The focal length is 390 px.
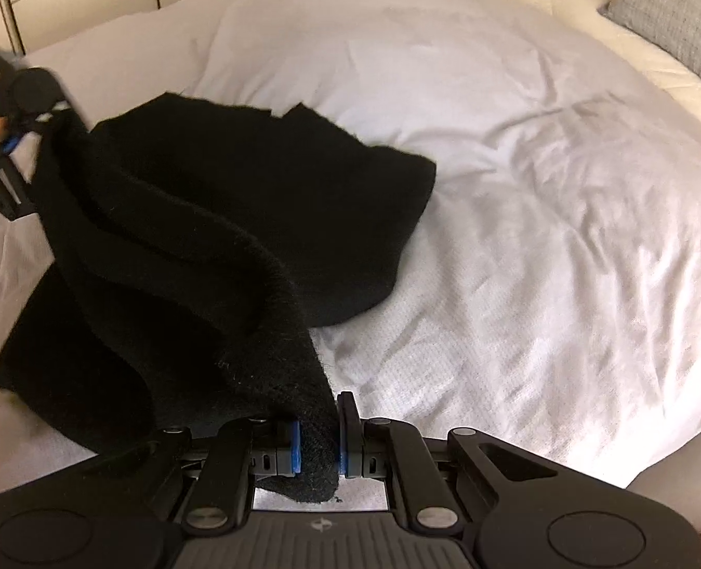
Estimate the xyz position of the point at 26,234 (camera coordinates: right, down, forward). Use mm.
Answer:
(-417, -77, 369)

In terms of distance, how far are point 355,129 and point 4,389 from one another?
0.46 m

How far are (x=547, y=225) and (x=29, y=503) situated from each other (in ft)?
1.43

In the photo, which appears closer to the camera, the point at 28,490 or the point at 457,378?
the point at 28,490

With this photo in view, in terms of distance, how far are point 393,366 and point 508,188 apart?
0.854ft

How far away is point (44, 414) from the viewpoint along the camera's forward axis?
0.22 metres

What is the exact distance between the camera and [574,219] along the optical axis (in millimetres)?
369

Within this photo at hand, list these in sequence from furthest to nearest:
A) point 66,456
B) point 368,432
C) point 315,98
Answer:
point 315,98, point 66,456, point 368,432

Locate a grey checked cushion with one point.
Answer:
[684, 22]

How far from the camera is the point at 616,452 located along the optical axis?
0.23 metres

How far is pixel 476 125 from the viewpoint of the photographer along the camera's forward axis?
0.46m

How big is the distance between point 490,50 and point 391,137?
31.2 cm

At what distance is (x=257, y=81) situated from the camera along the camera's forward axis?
47.9 centimetres

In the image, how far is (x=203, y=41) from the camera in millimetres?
635

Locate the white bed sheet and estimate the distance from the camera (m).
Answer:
(533, 198), 0.394 m

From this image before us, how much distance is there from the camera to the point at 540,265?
343 mm

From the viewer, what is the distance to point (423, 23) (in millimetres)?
545

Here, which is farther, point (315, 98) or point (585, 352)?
point (315, 98)

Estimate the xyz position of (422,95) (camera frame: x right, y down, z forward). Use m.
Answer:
(0.094, -0.245, 0.451)

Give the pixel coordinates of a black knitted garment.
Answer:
(233, 234)
